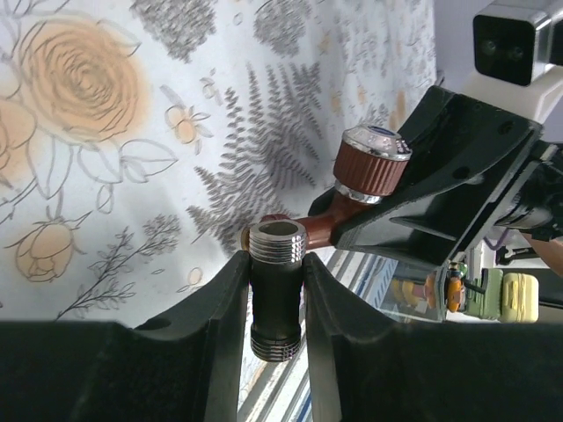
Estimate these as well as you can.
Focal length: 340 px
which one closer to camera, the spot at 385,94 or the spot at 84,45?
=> The spot at 84,45
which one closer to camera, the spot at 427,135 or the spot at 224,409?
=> The spot at 224,409
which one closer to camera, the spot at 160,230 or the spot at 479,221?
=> The spot at 160,230
